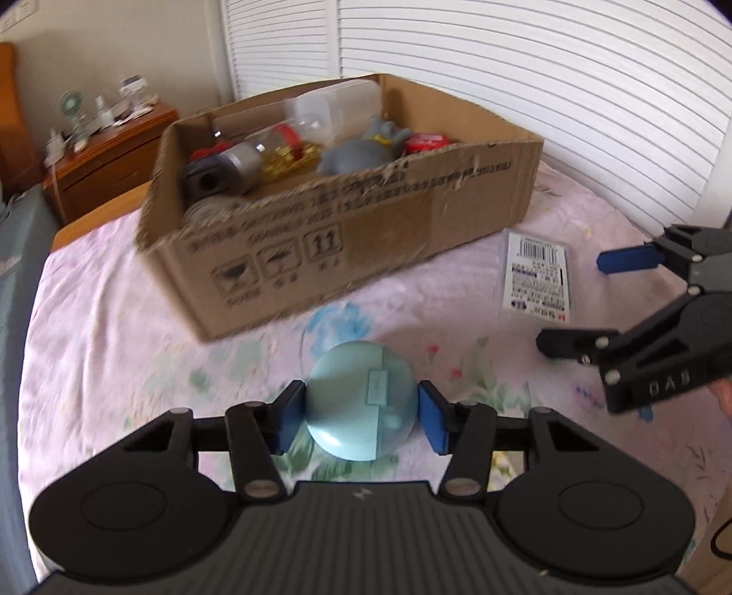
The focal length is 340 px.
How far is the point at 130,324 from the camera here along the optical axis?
200 mm

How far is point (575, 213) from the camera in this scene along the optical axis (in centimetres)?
26.3

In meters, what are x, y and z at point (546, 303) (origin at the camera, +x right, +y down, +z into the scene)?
(0.119, -0.003, 0.197)

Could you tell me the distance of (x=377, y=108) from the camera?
0.305 m

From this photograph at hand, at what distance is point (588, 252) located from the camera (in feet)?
0.757

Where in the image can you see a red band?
(290, 139)

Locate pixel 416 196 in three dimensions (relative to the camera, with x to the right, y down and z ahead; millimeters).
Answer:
(30, -60, 176)

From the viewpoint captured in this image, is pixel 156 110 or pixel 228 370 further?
pixel 156 110

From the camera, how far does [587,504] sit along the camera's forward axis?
4.7 centimetres

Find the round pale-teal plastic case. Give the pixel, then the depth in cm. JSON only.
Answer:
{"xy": [362, 403], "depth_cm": 13.4}

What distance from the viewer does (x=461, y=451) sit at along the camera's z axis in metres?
0.074

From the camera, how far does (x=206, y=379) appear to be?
0.173m

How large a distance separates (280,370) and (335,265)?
0.065 metres

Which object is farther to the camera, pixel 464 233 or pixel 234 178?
pixel 234 178

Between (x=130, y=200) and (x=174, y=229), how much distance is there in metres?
0.194

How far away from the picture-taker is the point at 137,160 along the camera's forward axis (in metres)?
0.796

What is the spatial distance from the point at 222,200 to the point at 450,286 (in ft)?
0.542

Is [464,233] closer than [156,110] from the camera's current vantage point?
Yes

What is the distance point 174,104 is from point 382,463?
1496mm
